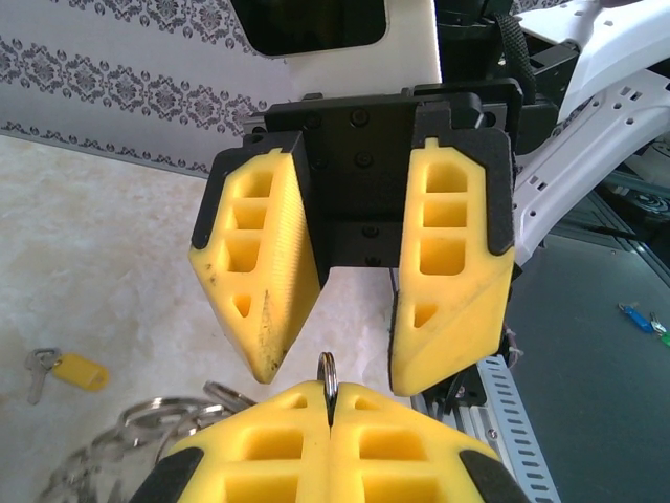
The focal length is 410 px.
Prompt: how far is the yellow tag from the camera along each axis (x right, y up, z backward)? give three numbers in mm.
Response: (-220, -99, -353)

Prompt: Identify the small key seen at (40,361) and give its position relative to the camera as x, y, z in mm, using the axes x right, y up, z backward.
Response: (-251, -92, -355)

